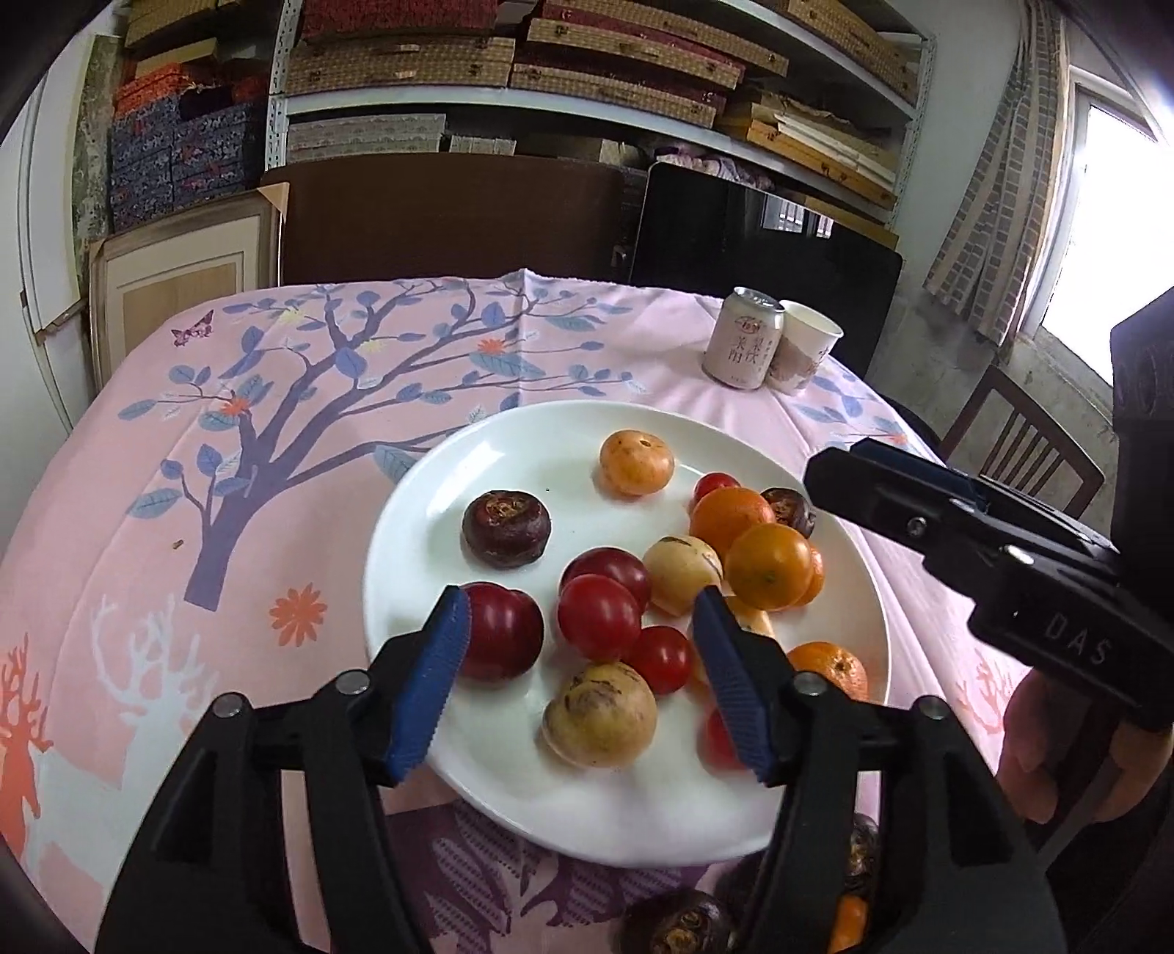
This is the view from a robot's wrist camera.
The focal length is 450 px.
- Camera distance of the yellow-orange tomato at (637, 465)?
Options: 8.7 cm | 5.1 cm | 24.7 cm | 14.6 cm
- 24.7 cm
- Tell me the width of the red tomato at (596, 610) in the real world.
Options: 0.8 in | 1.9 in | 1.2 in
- 1.2 in
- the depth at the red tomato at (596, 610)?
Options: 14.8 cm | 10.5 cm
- 14.8 cm
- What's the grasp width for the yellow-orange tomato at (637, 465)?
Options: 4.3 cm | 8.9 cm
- 4.3 cm
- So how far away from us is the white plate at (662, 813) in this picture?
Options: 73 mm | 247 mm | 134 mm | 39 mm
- 134 mm
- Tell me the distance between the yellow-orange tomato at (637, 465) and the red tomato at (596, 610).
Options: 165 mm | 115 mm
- 115 mm
